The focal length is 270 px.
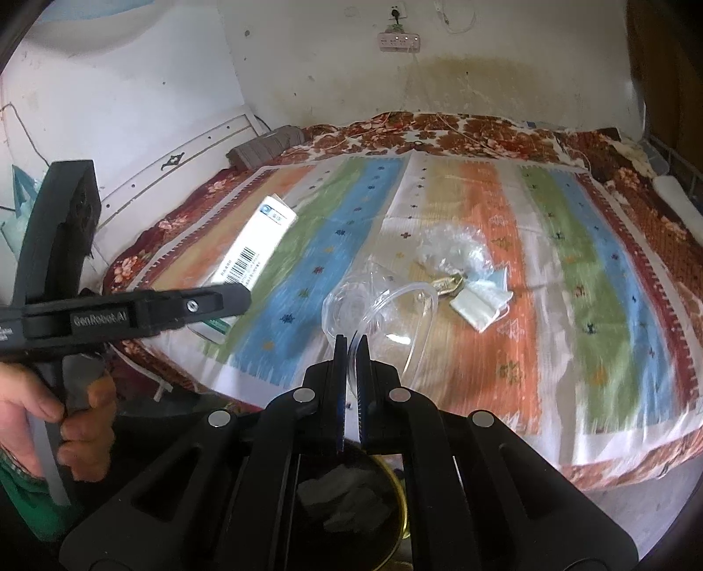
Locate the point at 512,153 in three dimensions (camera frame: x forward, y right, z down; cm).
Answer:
(76.2, 58.1, -44.4)

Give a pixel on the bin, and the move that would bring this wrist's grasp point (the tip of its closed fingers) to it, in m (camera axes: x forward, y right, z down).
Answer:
[351, 496], offset (0.256, 0.004, 0.374)

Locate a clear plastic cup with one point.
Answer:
(387, 316)

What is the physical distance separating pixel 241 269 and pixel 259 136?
4.543ft

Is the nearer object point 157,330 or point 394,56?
point 157,330

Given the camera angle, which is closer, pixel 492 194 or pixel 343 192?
pixel 492 194

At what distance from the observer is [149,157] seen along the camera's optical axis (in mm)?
881

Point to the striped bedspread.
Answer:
(584, 272)

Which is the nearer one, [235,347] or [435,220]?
[235,347]

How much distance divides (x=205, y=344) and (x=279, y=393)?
0.601 ft

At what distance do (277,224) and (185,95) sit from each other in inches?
56.30

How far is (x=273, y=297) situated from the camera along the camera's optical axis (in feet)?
1.533

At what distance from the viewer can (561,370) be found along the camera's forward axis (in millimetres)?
254

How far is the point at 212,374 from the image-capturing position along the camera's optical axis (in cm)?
37.9

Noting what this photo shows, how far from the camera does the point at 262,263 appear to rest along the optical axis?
0.521 ft

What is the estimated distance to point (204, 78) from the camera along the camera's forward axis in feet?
3.282

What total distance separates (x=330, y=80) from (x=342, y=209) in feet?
3.002

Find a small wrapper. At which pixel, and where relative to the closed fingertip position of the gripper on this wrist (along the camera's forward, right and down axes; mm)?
(447, 283), offset (241, 140, -29)

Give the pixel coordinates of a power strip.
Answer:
(397,42)

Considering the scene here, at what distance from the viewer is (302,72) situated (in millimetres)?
1077

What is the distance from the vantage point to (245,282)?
152 mm

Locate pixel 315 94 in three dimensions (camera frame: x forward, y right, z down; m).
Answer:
(1.156, -0.173, -0.946)

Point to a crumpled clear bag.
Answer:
(447, 250)
